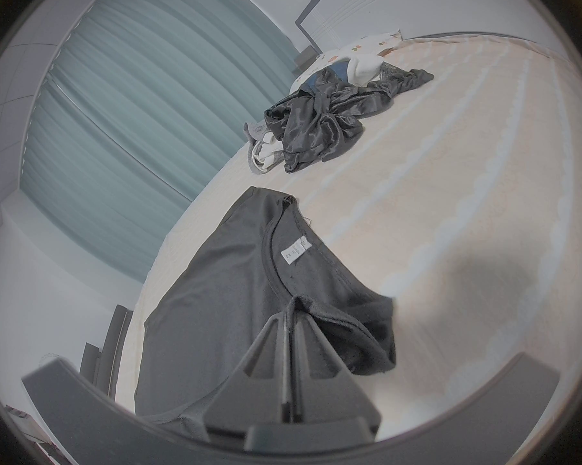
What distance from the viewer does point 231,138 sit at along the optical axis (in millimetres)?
1292

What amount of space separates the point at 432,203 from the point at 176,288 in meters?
0.498

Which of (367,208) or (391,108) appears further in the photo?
(391,108)

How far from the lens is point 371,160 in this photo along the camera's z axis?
185mm

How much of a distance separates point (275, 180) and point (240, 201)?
0.276ft

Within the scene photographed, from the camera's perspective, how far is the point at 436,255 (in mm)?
95

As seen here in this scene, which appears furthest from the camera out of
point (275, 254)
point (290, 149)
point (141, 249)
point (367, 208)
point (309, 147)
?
point (141, 249)

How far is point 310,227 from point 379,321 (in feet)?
0.398

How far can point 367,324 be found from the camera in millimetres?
97

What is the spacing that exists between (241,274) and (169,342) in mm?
243

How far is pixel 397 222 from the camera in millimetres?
127

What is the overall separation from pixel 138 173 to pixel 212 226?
149.1cm

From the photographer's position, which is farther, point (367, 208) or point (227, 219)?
point (227, 219)

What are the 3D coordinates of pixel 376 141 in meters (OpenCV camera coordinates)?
(0.118, -0.124, 0.197)

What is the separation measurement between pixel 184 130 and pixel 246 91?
0.625 meters

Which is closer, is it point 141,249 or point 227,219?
point 227,219

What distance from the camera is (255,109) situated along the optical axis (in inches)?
47.75

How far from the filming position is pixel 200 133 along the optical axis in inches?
46.49

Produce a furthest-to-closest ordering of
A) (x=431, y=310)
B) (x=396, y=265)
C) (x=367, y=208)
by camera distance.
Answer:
(x=367, y=208) > (x=396, y=265) > (x=431, y=310)

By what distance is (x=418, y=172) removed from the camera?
0.134 m

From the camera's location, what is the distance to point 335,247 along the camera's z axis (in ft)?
0.515

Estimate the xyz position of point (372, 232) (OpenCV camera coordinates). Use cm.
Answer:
(7.2, 0.0, 13.9)

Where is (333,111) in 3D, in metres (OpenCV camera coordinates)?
(0.078, -0.215, 0.253)
